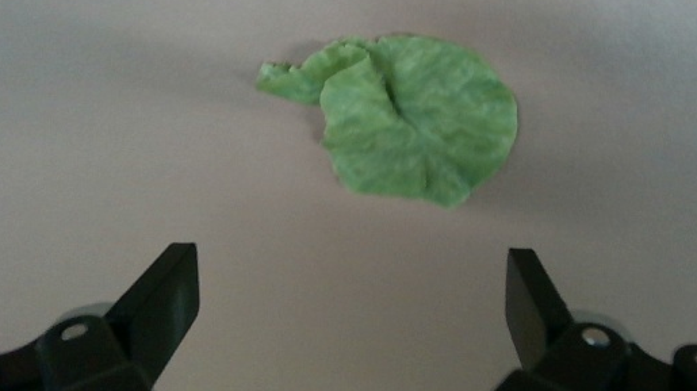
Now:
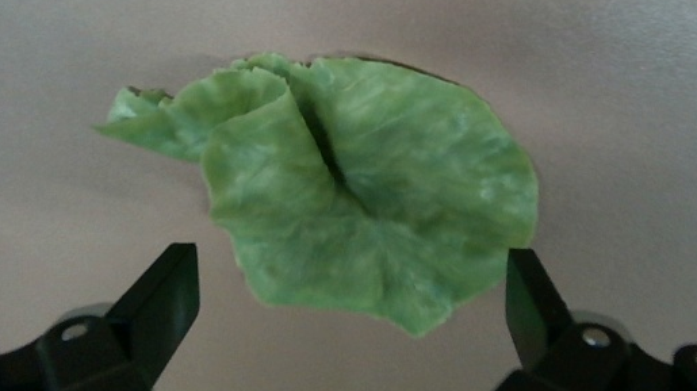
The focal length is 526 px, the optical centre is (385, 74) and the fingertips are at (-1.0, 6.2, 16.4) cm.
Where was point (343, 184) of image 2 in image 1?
[400, 111]
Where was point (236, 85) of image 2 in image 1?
[336, 55]
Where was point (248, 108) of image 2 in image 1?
[345, 67]
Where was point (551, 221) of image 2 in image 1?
[526, 128]
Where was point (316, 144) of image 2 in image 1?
[384, 86]
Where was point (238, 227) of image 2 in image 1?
[336, 145]
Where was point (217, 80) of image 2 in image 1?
[326, 52]
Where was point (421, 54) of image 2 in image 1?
[443, 31]
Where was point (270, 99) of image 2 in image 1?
[356, 61]
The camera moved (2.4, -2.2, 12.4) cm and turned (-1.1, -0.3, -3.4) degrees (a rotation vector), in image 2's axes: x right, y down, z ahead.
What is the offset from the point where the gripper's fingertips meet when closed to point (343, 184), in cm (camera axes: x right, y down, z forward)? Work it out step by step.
Same point in image 1: (400, 111)
Lens distortion: small
Corrected for the turn = (400, 111) rotated by (1.1, 0.3, 3.4) degrees = (401, 102)
Shift in y = 102 - 184 = -82 px
Pixels from centre = 102 - 74 = 28 px
Depth = (focal length · move down - pixels from centre · move ahead) / shift = (526 · (-2.2) - 28 · 12.4) / (-82) = (-1157.2 - 347.2) / (-82) = -1504.4 / (-82) = 18.3 cm
Right of the camera = (x - centre x) · depth / focal length = (343 - 385) · 18.3 / 526 = -1.5 cm
Down from the camera = (y - centre y) · depth / focal length = (184 - 74) · 18.3 / 526 = 3.8 cm
Offset = (right, down, depth) - fingertips = (-1.5, 3.8, 18.3) - (-1.0, 6.2, 16.4) = (-0.5, -2.4, 1.9) cm
Between the fingers? no
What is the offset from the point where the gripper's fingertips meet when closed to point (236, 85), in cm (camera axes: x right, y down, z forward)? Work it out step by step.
Same point in image 1: (336, 55)
Lens distortion: small
Corrected for the turn = (336, 55) rotated by (1.1, 0.3, 3.4) degrees = (340, 42)
Shift in x = 340 - 236 = 104 px
Pixels from centre = 340 - 385 = -45 px
Depth = (focal length · move right - pixels from centre · move ahead) / shift = (526 · 2.4 - (-45) · 12.4) / 104 = (1262.4 - (-558)) / 104 = 1820.4 / 104 = 17.5 cm
Right of the camera = (x - centre x) · depth / focal length = (236 - 385) · 17.5 / 526 = -5.0 cm
Down from the camera = (y - centre y) · depth / focal length = (85 - 74) · 17.5 / 526 = 0.4 cm
Offset = (right, down, depth) - fingertips = (-5.0, 0.4, 17.5) - (-1.0, 6.2, 16.4) = (-4.0, -5.8, 1.1) cm
Between the fingers? no
